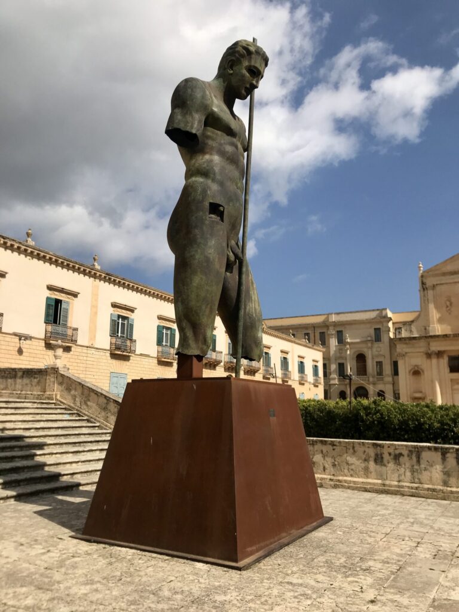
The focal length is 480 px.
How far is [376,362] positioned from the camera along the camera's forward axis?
4900 cm

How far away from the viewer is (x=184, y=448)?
145 inches

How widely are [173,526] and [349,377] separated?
30.4ft

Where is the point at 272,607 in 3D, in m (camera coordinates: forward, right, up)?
(2.52, 0.22, -1.57)

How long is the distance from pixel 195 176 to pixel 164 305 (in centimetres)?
2470

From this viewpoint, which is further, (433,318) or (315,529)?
(433,318)

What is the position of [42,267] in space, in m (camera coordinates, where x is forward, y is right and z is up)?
(22.27, -8.62, 1.77)

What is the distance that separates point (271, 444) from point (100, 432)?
6834 millimetres

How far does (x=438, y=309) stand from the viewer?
3588cm

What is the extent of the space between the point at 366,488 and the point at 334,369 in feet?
147

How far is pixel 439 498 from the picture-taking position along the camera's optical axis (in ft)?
21.2

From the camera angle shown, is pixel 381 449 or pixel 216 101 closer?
pixel 216 101

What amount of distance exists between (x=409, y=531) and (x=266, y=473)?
179cm

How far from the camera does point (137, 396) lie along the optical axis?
4082mm

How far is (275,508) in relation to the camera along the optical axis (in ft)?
12.4

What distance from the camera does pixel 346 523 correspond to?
4742mm

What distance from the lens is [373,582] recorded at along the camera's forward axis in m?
2.96

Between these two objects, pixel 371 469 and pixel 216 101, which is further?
pixel 371 469

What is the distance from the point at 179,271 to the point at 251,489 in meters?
1.90

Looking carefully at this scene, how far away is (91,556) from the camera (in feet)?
11.0

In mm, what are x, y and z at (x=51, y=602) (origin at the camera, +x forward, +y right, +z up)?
(2529, -929, -1551)

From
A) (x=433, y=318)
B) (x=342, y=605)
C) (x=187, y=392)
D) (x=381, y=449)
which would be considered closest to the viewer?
(x=342, y=605)

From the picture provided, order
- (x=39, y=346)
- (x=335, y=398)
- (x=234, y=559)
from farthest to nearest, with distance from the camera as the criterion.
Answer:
(x=335, y=398) > (x=39, y=346) > (x=234, y=559)
